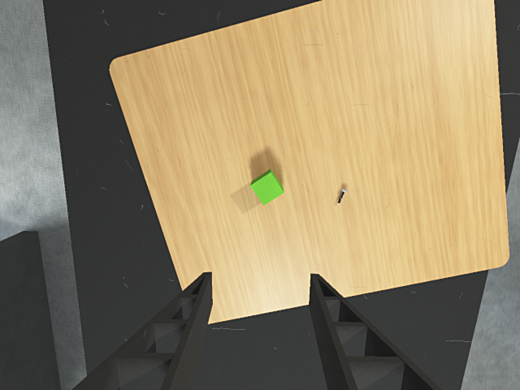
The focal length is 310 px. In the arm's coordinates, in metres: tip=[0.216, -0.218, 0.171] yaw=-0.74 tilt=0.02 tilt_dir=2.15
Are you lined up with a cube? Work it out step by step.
Cube: at (266, 187)
Going straight down, the gripper lands at: (266, 180)
Error right in the image ≈ 0.001 m
Error up in the image ≈ -0.007 m
Image right, in the arm's axes = (cos(yaw), sin(yaw)) = (cos(-0.74), sin(-0.74)) = (0.738, -0.674)
Image up, in the arm's axes = (-sin(yaw), cos(yaw)) = (0.674, 0.738)
Move = error right × image right + error up × image up = 0.001 × (0.738, -0.674) + (-0.007) × (0.674, 0.738) = (-0.004, -0.006) m
Target = tip + move = (0.216, -0.218) + (-0.004, -0.006) = (0.212, -0.224) m
Length of the move = √((-0.004)² + (-0.006)²) = 0.007 m
Lined up (within 0.02 m)? 0.007 < 0.02, so yes
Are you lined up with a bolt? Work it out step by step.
Bolt: at (342, 194)
Going straight down, the gripper lands at: (266, 180)
Error right in the image ≈ 0.088 m
Error up in the image ≈ -0.020 m
Image right, in the arm's axes = (cos(yaw), sin(yaw)) = (cos(-0.74), sin(-0.74)) = (0.738, -0.674)
Image up, in the arm's axes = (-sin(yaw), cos(yaw)) = (0.674, 0.738)
Move = error right × image right + error up × image up = 0.088 × (0.738, -0.674) + (-0.020) × (0.674, 0.738) = (0.051, -0.074) m
Target = tip + move = (0.216, -0.218) + (0.051, -0.074) = (0.267, -0.292) m
Length of the move = √(0.051² + (-0.074)²) = 0.090 m
Lined up (within 0.02 m)? 0.090 ≥ 0.02, so no
